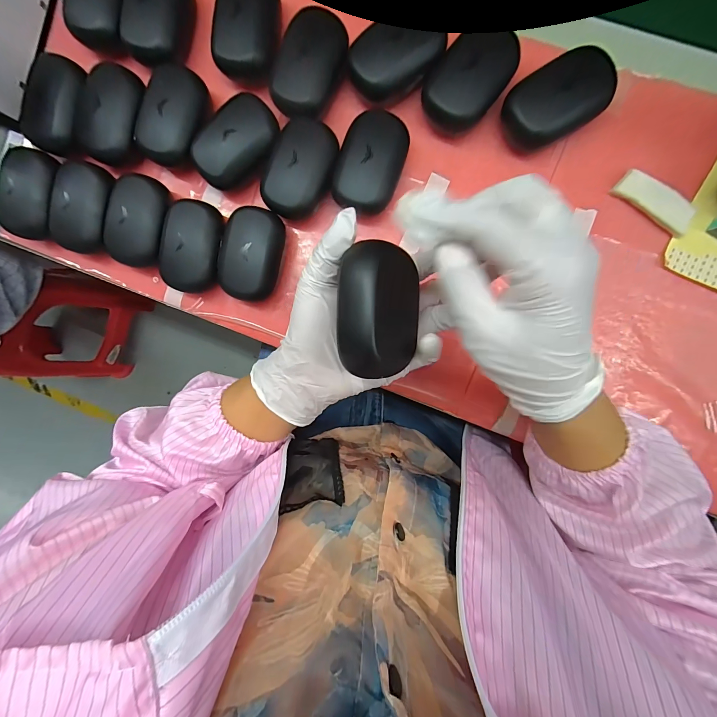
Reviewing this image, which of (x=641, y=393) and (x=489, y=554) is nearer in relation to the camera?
(x=489, y=554)

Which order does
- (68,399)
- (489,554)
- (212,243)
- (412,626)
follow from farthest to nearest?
(68,399) > (212,243) > (489,554) > (412,626)

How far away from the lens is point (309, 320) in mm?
211

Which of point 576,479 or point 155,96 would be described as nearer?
point 576,479

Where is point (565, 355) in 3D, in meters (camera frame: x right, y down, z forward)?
(0.100, -0.001, 0.153)

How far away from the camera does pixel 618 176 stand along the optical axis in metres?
0.283

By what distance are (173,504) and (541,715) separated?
217 mm

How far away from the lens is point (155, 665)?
11.1cm

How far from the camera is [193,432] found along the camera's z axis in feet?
0.795

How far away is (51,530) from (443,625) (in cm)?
23.1

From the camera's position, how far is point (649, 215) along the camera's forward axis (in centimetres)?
27.9

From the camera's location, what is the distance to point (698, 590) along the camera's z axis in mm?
208

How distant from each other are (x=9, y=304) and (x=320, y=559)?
0.934m

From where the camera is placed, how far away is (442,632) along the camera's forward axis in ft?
0.560

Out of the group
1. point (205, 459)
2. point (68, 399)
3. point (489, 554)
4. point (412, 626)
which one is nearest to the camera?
point (412, 626)

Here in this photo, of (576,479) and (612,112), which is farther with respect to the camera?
(612,112)

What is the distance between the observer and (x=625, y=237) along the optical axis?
0.284 meters

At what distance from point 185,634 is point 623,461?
24.4 centimetres

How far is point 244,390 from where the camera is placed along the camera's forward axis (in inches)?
9.91

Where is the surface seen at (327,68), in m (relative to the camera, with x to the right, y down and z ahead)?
(-0.027, -0.255, 0.279)

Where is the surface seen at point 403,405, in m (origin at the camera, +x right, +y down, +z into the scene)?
(0.064, 0.068, 0.455)

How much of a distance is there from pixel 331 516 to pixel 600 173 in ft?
1.195

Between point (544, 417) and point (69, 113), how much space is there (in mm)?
484
